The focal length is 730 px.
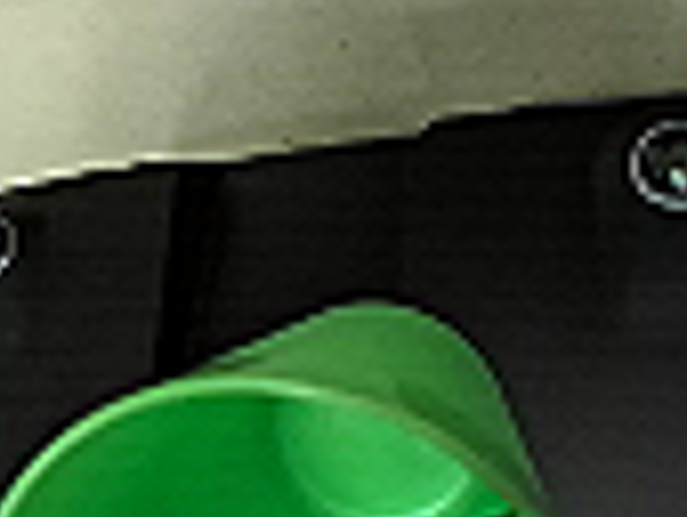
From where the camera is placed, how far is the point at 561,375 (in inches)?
16.62

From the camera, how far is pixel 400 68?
0.828 meters

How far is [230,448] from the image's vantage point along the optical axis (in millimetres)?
175

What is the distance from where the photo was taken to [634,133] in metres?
0.428

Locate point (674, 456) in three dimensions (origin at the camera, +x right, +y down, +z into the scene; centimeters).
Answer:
(18.3, 11.0, 39.1)

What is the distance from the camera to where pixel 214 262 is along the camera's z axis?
1.981 feet

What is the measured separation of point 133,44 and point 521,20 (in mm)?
523

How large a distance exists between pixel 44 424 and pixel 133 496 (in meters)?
0.477

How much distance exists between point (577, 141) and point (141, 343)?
34.7cm

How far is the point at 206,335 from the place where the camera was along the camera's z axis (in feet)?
1.933

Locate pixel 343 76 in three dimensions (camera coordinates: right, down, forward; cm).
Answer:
(0.1, -21.4, 85.6)

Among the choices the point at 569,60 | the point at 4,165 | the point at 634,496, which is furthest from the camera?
the point at 4,165

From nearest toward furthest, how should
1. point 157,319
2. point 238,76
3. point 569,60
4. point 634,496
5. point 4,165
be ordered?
point 634,496
point 157,319
point 569,60
point 238,76
point 4,165

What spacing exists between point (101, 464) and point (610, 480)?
0.332 meters

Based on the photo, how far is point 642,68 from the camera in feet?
2.335

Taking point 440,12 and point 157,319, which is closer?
point 157,319

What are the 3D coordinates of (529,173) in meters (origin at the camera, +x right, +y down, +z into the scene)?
(0.118, -0.054, 0.453)

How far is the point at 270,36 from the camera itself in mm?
908

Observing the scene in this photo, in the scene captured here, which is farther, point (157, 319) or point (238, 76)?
point (238, 76)

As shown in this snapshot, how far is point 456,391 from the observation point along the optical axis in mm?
150

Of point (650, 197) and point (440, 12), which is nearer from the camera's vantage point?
point (650, 197)

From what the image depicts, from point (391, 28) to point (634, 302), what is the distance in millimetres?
531

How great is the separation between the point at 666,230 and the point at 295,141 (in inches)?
20.93
